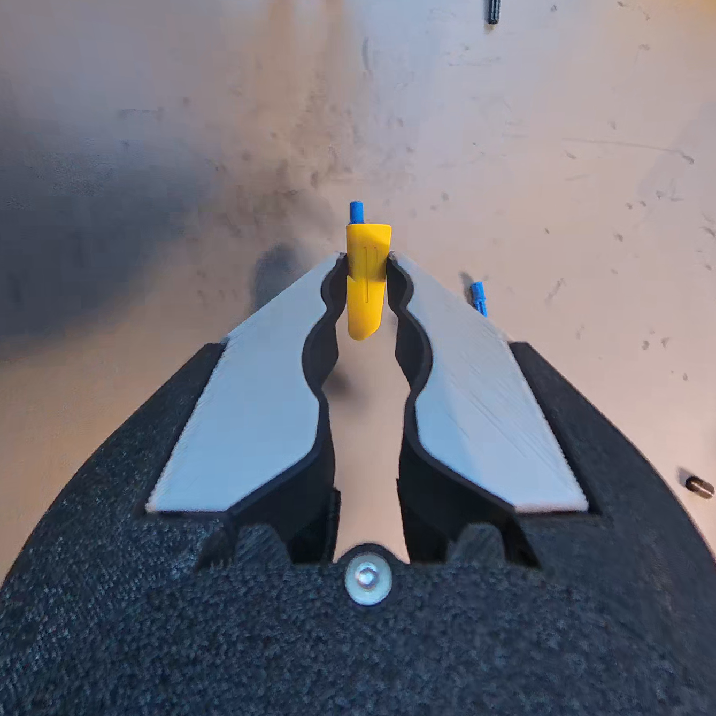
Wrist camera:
How far is the point at column 369, row 311 from me, looking through this camera, in cm? Round it. Tell me briefly.

About 14 cm from the camera.

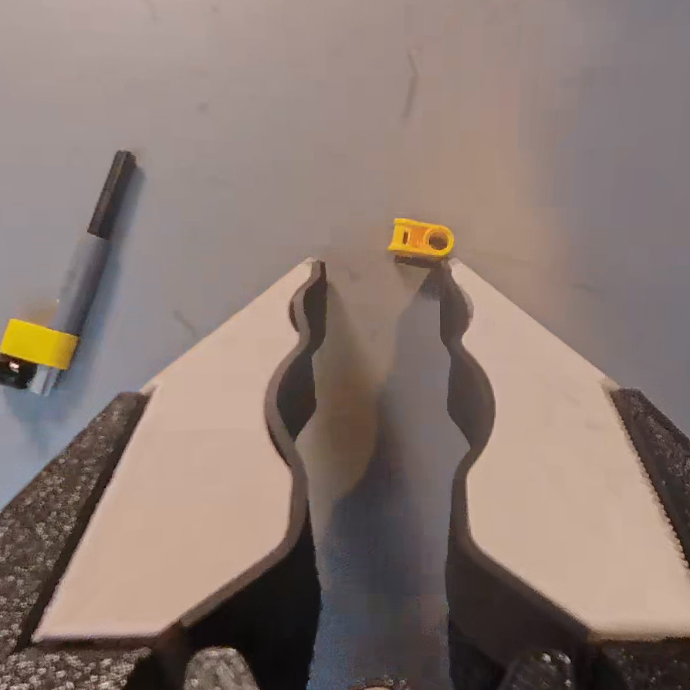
How far is the point at column 158, row 570 from me, looking through this camera, in cm? Round it. Tell me briefly.

About 7 cm from the camera.

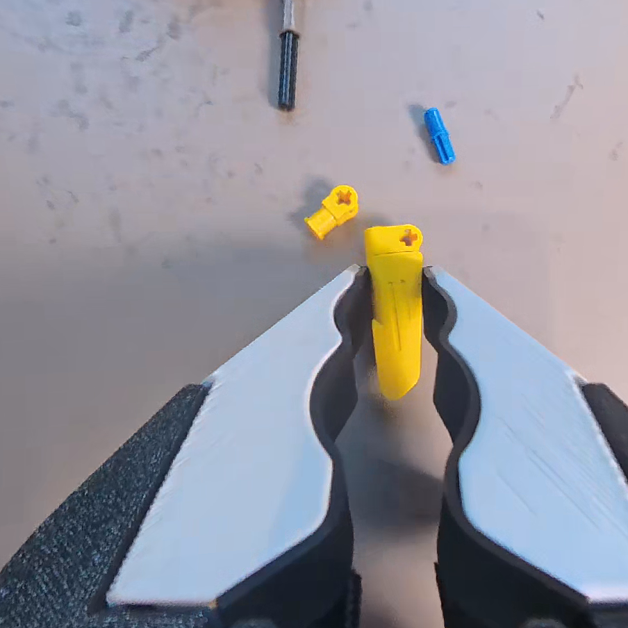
How far is the point at column 62, row 251 from me, looking through this camera, in cm? Round it. Tell me briefly.

About 17 cm from the camera.

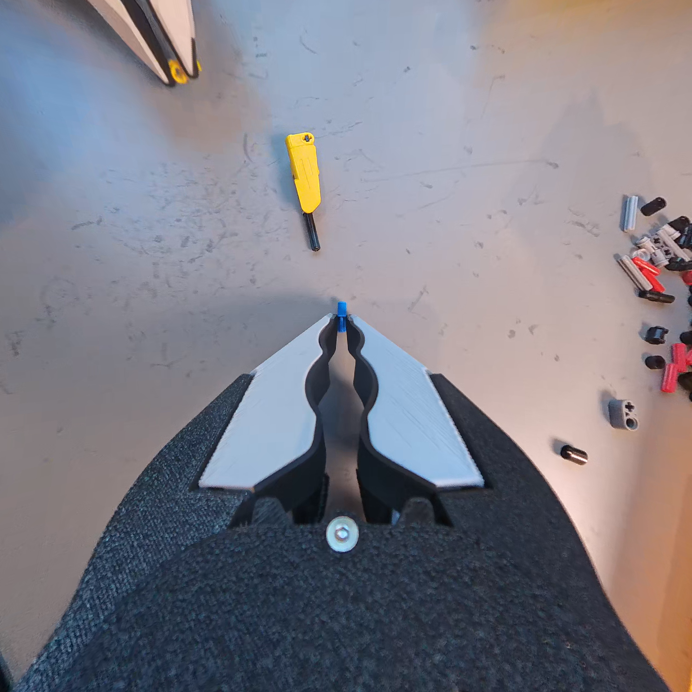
How far is the point at column 49, row 576 from me, looking through this camera, in cm? Round it. Tell me briefly.

About 13 cm from the camera.

